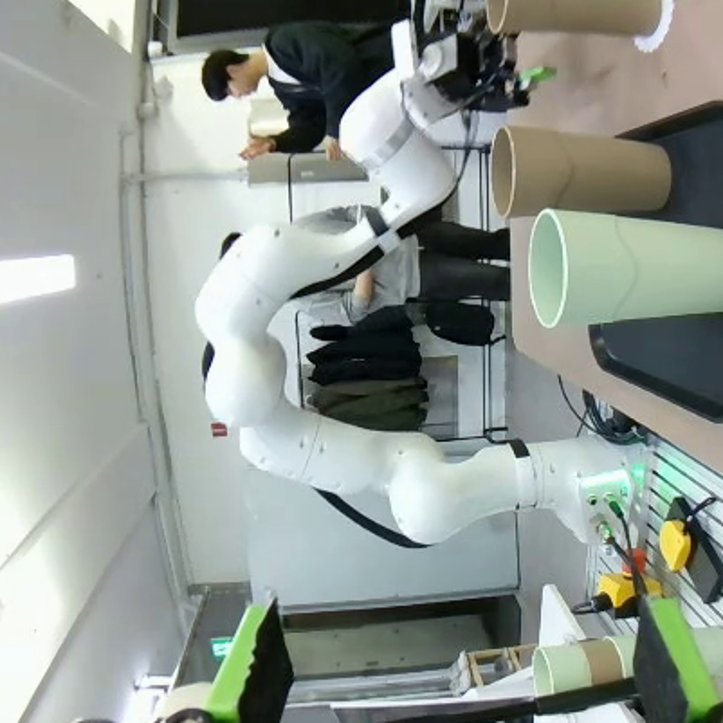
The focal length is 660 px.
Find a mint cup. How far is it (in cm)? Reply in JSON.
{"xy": [599, 267], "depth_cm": 42.7}
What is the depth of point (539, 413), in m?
4.009
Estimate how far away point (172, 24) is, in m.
4.305
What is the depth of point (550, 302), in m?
0.494
